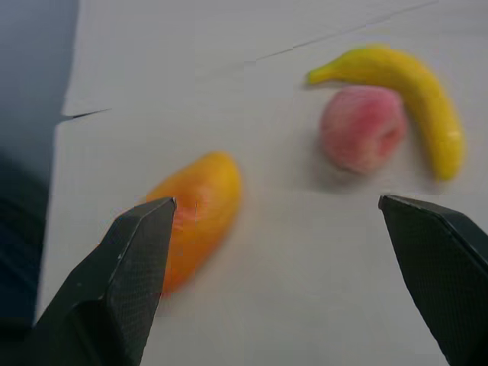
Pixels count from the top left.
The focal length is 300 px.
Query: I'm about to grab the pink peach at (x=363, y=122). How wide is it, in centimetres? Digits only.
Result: 5.6
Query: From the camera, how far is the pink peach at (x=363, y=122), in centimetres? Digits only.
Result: 19.5
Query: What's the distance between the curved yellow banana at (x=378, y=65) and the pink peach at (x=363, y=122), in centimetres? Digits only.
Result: 9.0
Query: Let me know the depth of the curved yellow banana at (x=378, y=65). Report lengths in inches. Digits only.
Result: 9.9
